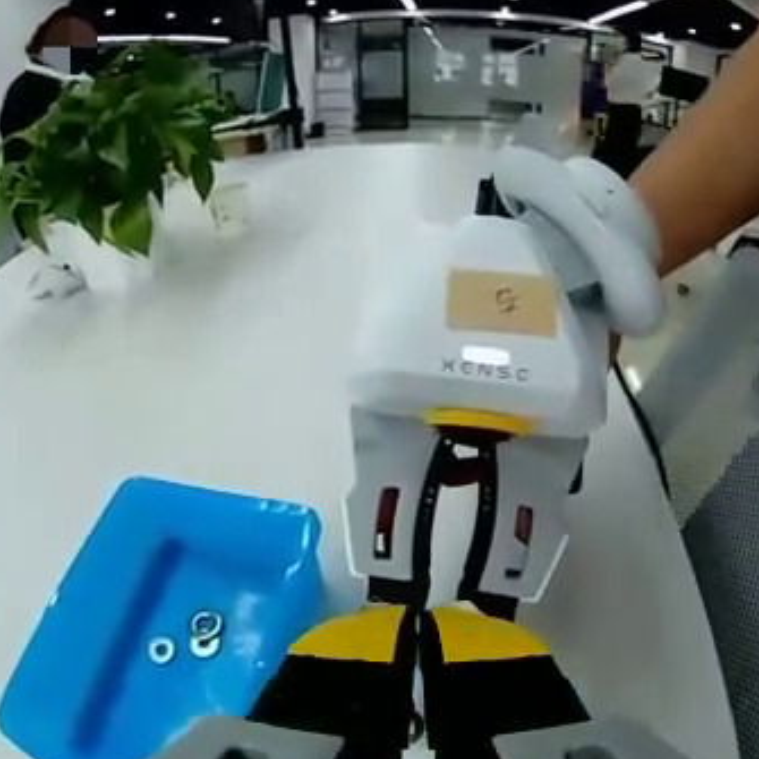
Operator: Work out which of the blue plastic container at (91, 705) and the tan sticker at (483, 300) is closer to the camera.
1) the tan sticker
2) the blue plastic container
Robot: 1
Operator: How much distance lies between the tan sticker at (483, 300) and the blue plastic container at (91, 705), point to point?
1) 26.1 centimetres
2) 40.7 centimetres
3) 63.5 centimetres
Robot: 1
